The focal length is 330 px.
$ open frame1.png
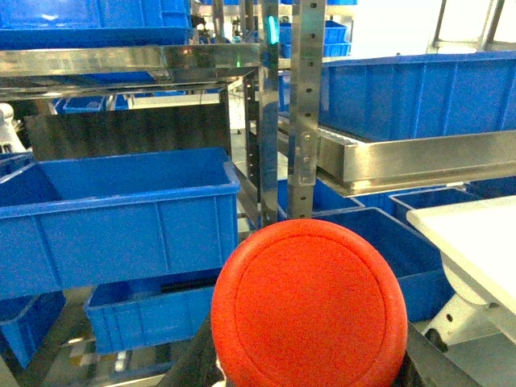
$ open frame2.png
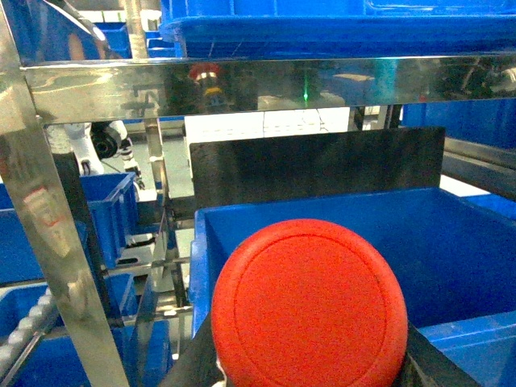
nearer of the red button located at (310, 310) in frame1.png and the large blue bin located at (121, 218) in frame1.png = The red button.
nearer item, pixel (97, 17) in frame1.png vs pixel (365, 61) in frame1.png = Pixel (97, 17) in frame1.png.
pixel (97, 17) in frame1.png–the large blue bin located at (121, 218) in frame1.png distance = 30.2 centimeters.
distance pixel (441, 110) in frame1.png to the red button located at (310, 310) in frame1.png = 65.4 centimeters.
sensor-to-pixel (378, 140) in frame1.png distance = 66.0 centimeters.
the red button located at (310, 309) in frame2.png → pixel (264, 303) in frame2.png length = 0.9 centimeters.
